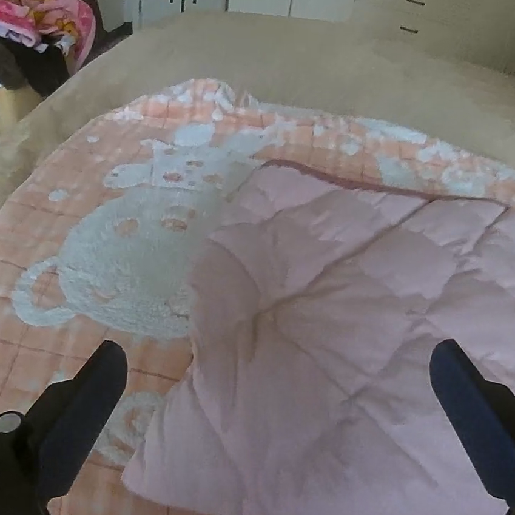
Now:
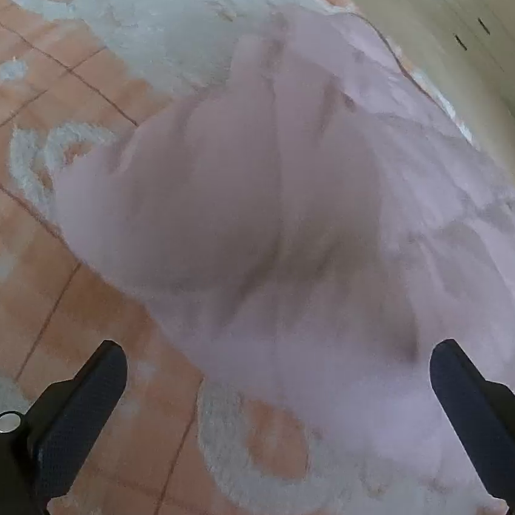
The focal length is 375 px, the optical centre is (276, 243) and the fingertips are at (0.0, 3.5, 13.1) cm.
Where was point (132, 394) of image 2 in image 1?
out of view
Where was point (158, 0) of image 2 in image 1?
[122, 253]
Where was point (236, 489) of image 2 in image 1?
out of view
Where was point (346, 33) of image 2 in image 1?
[269, 191]
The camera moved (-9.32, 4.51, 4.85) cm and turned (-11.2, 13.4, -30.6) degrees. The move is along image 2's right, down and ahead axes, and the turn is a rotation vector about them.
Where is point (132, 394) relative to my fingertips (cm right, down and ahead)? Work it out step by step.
Same point in image 1: out of view, so can't triangulate
Depth ≈ 14.0 cm
Right of the camera ≈ -6.0 cm
Down from the camera ≈ 6.3 cm
From the fingertips = (right, down, depth) − fingertips = (-6.0, 6.3, 14.0) − (0.0, 3.5, 13.1) = (-6.0, 2.8, 0.9) cm
Would the fingertips close on that exact spot? no
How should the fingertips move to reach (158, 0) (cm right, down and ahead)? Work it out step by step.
Same point in image 1: (122, 253)
Lens distortion: too large to triangulate
Depth ≈ 23.6 cm
Right of the camera ≈ -9.2 cm
Down from the camera ≈ -18.9 cm
From the fingertips = (right, down, depth) − fingertips = (-9.2, -18.9, 23.6) − (0.0, 3.5, 13.1) = (-9.2, -22.4, 10.5) cm
Would the fingertips close on that exact spot? no
